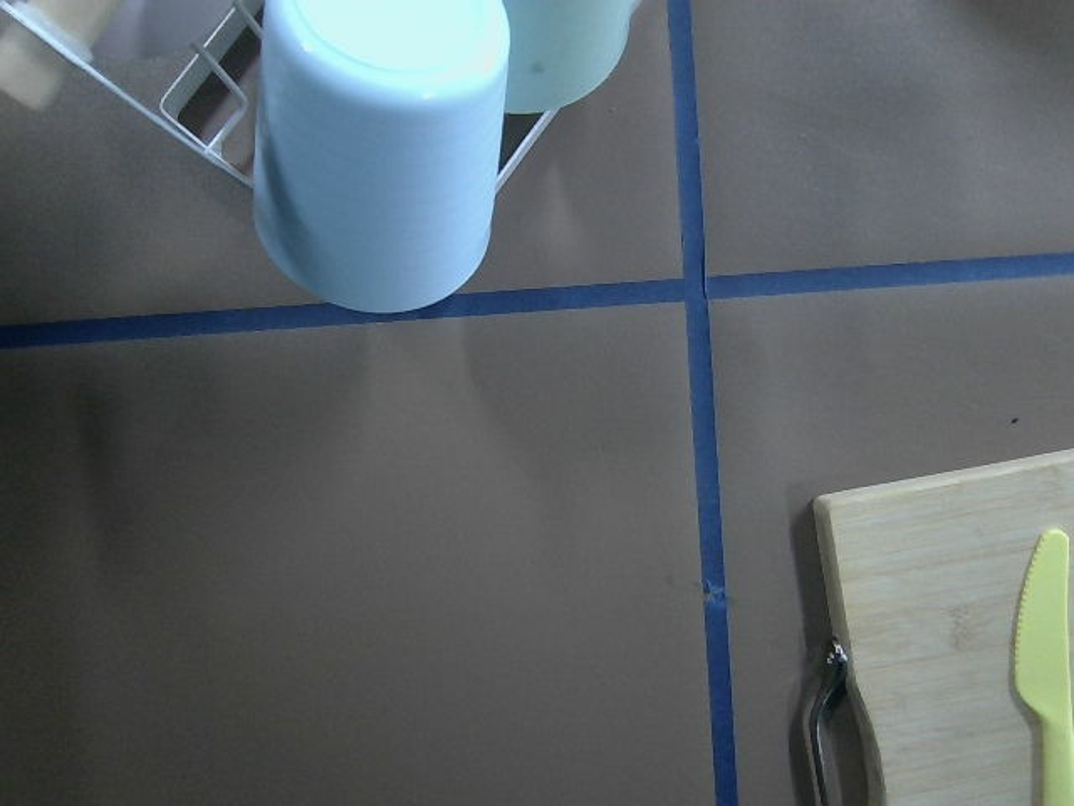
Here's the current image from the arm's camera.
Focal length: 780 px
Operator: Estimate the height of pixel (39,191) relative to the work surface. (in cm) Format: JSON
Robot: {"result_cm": 0.0}
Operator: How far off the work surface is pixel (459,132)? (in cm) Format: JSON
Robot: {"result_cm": 14.5}
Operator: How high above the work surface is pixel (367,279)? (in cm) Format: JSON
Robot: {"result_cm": 10.9}
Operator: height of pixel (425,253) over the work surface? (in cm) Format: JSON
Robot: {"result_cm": 11.4}
